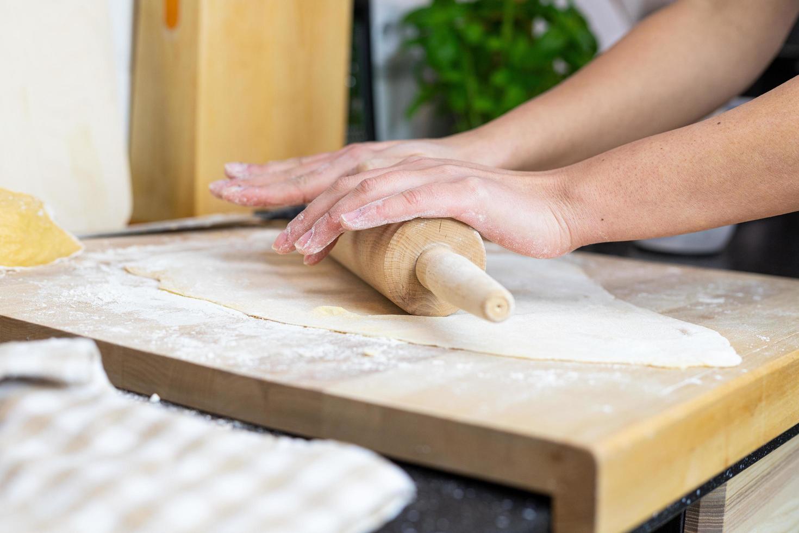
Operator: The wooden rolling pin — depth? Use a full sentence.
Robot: The z-distance from the camera to the wooden rolling pin is 703 millimetres.
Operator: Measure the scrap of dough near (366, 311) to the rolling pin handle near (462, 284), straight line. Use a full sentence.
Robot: The segment joining the scrap of dough near (366, 311) and the rolling pin handle near (462, 284) has a length of 115 millimetres.
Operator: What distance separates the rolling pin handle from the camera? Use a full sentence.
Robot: The z-distance from the camera to the rolling pin handle is 651 millimetres.
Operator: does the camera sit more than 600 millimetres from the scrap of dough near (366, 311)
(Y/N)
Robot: Y
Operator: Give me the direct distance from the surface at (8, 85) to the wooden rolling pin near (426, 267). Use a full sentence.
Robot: The estimated distance from the wooden rolling pin near (426, 267) to the surface at (8, 85) is 482 millimetres.
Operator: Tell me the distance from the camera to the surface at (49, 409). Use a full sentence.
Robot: The depth of the surface at (49, 409) is 557 millimetres.
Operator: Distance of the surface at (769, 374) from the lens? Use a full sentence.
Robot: The depth of the surface at (769, 374) is 639 millimetres.
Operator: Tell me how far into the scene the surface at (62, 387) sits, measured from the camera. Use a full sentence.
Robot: The z-distance from the camera to the surface at (62, 387) is 575 millimetres.
